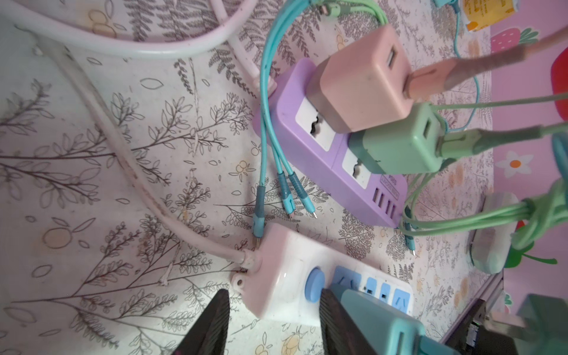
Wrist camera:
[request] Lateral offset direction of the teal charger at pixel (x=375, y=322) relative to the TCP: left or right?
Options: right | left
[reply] right
